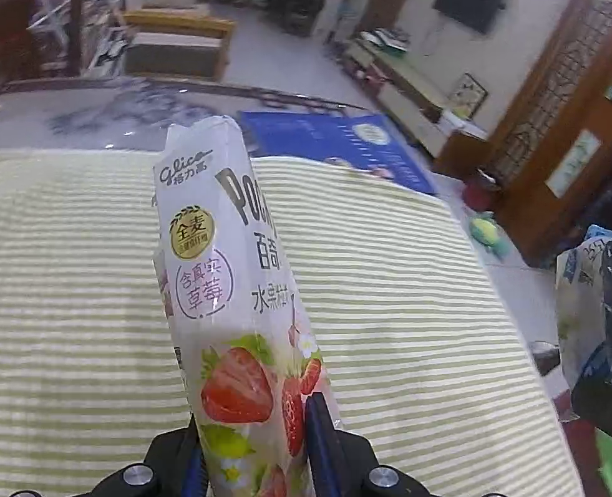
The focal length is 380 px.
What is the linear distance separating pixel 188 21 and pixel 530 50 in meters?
2.161

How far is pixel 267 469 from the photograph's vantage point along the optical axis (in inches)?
3.16

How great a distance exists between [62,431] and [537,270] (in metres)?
2.646

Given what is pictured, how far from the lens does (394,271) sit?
1.261 ft

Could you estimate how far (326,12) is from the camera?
4.125m

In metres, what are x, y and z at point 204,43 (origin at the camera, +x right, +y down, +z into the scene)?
(-0.467, -1.050, 1.687)

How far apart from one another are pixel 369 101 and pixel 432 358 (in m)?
3.188

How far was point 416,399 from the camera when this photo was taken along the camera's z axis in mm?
285

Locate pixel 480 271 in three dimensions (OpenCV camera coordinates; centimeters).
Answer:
(22.0, 2.2, 45.1)

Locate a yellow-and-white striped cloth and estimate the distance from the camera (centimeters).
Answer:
(12,327), 20.6 centimeters

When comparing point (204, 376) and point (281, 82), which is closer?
point (204, 376)

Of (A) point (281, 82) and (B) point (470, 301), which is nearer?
(B) point (470, 301)

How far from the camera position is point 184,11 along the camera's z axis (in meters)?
2.440

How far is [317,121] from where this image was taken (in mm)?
569

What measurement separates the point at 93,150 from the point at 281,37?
4.360 meters

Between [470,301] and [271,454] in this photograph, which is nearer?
[271,454]

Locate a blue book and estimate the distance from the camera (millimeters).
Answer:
[342,146], 531 millimeters

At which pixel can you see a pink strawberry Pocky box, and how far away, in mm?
(227, 290), 88 mm

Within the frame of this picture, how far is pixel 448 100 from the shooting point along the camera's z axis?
2773 mm

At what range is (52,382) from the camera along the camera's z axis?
0.194 metres
